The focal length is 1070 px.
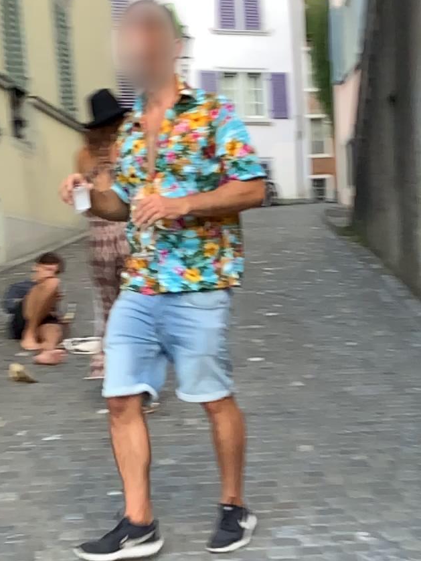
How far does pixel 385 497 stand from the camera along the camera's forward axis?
4.09 m

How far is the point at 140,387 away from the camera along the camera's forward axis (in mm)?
3514

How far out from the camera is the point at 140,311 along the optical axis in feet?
11.7

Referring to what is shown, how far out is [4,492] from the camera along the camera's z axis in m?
4.27
